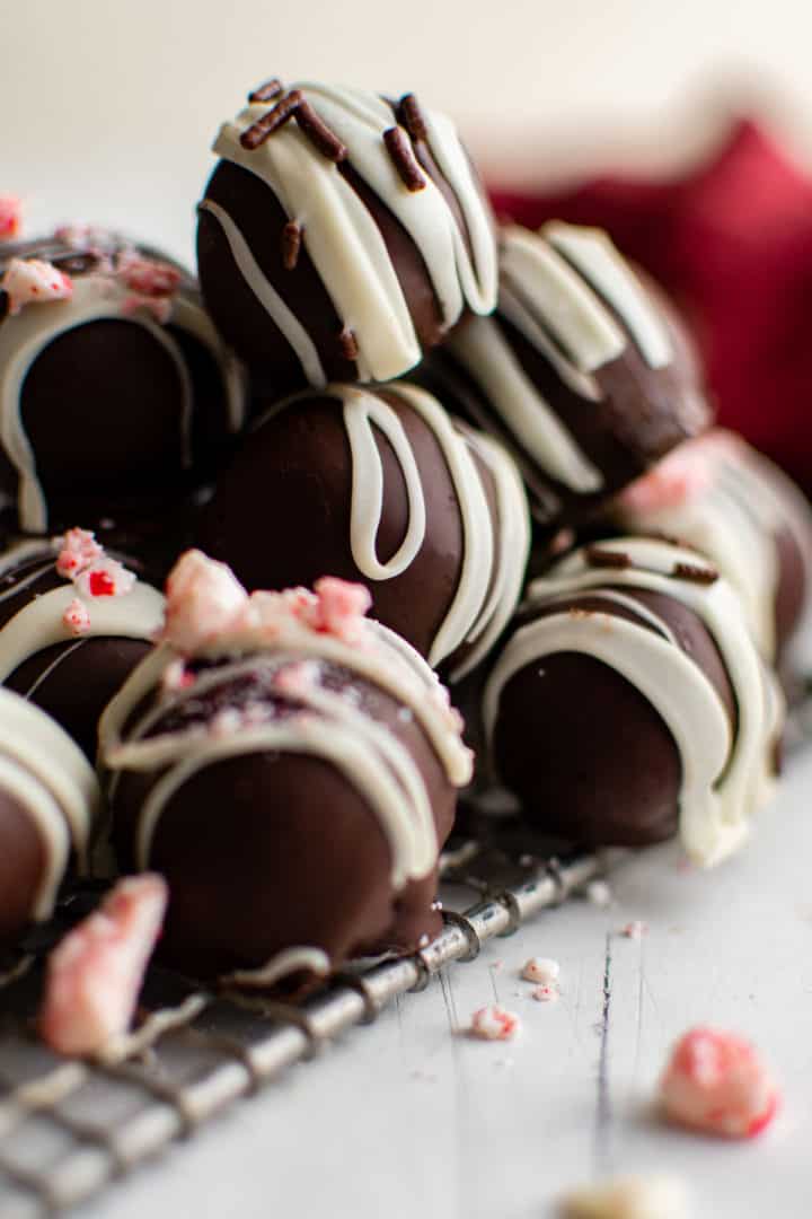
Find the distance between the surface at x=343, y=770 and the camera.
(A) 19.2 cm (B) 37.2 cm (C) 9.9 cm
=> A
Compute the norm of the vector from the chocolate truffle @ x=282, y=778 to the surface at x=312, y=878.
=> 0.9 cm
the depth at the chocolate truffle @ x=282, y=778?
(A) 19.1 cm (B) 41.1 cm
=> A
